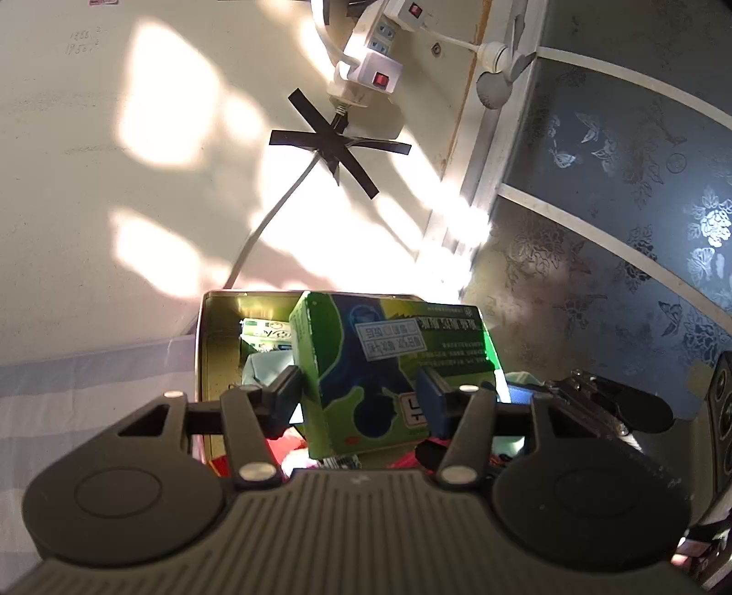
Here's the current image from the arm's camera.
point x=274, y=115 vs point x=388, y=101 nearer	point x=274, y=115
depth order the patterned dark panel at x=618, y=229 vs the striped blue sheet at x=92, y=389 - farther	the patterned dark panel
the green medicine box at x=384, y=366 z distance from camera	15.5 centimeters
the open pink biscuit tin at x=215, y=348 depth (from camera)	38.4 centimeters
